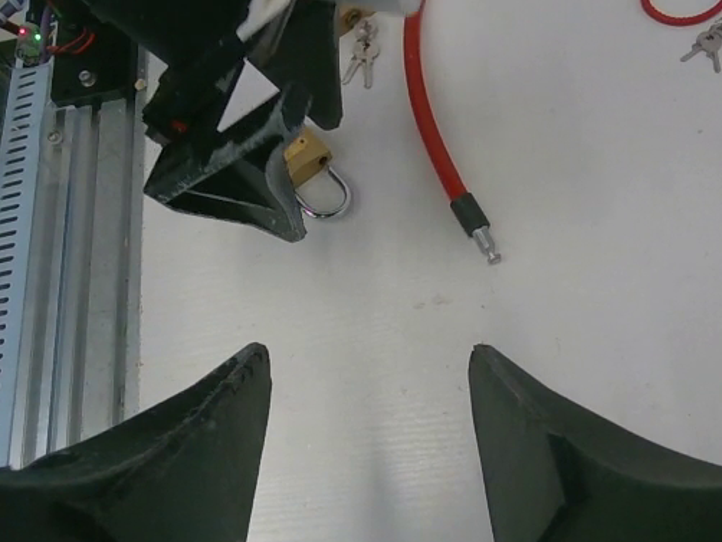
**Question:** Which is nearer to us in this shot, the surface at (528,230) or the surface at (289,51)?
[a] the surface at (528,230)
[b] the surface at (289,51)
**Answer:** b

**Question:** What's the depth of the surface at (307,375) in this frame?
[a] 351 mm
[b] 164 mm
[c] 750 mm
**Answer:** a

**Question:** What's the distance between the surface at (219,79) and the surface at (322,361)?
[a] 90 mm
[b] 129 mm
[c] 184 mm
[d] 262 mm
**Answer:** c

**Question:** Camera distance of the surface at (574,482)?
[a] 39 mm
[b] 71 mm
**Answer:** b

**Question:** Find the distance between the surface at (574,482) and the surface at (307,375).
[a] 636 mm
[b] 289 mm
[c] 131 mm
**Answer:** b

